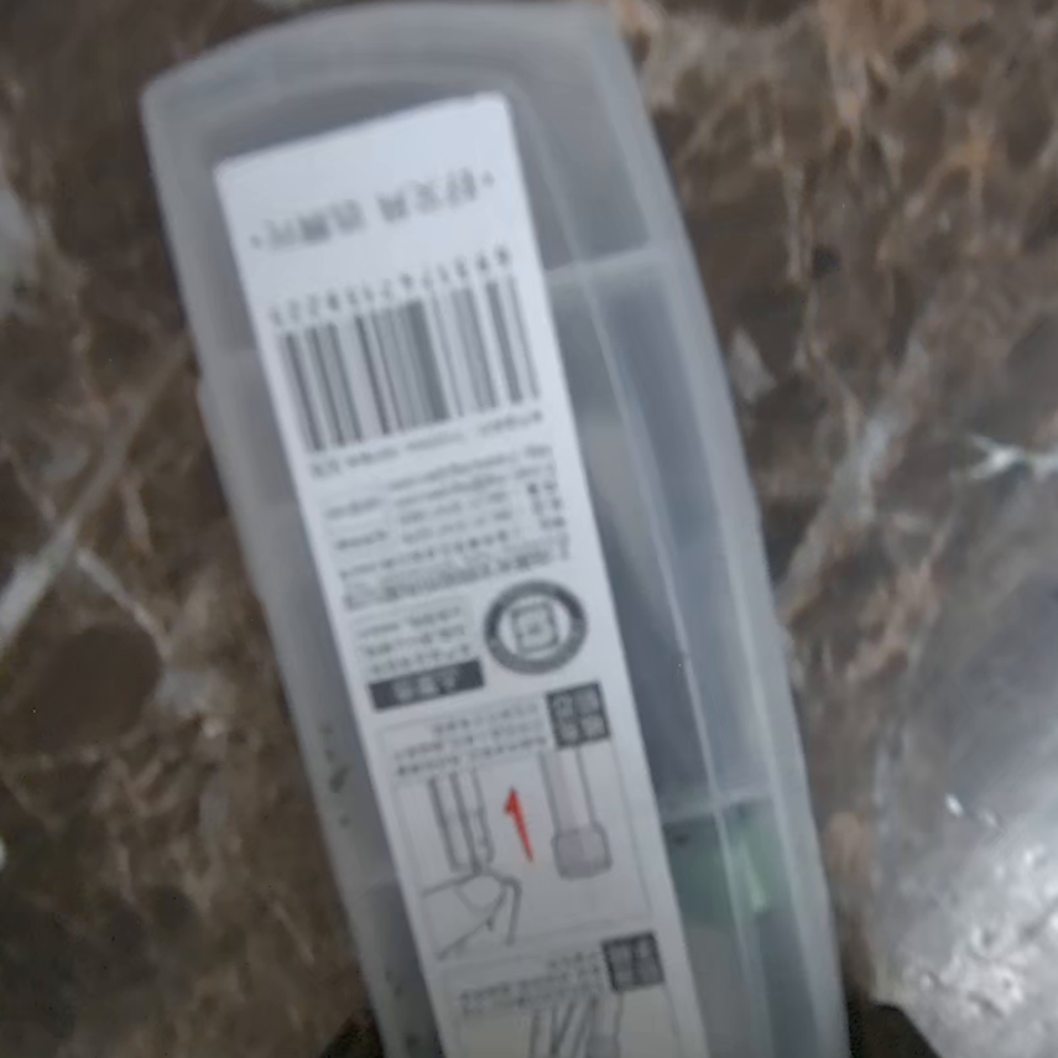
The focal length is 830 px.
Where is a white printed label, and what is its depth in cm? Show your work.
Position in the image: (379, 222)
Edges: (365, 745), (629, 687)
Size in pixels = sqrt((629 - 365)^2 + (745 - 687)^2) = 270 px
Physical size ≈ 2.5 cm
Distance from the camera = focal length * physical size / size in pixels = 830 * 2.5 / 270 = 7.7 cm
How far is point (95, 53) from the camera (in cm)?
8.2
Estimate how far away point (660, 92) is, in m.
0.082
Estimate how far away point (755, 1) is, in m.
0.080
